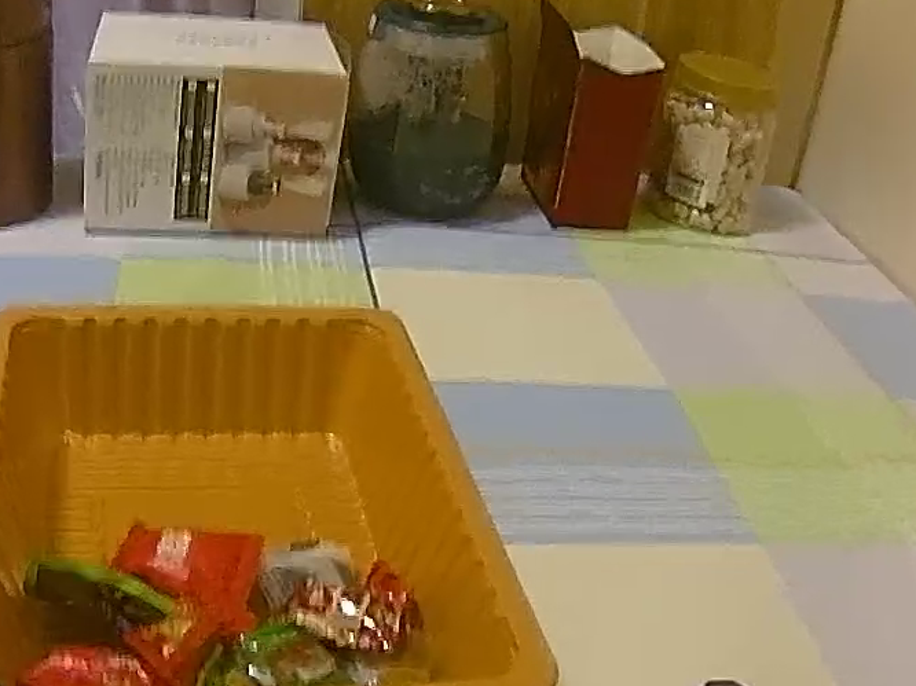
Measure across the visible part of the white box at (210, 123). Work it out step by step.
Real size ≈ 18.3 cm
Opposite edges: (85, 120), (342, 127)
Size in pixels = sqrt((342 - 85)^2 + (127 - 120)^2) = 257 px
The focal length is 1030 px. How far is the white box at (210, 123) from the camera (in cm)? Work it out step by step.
Depth = focal length * real size / size in pixels = 1030 * 18.3 / 257 = 73.3 cm
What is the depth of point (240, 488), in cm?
52.0
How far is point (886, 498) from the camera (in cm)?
55.6
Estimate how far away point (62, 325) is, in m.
0.511
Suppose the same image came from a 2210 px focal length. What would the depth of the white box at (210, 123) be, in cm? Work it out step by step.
Depth = focal length * real size / size in pixels = 2210 * 18.3 / 257 = 157.4 cm
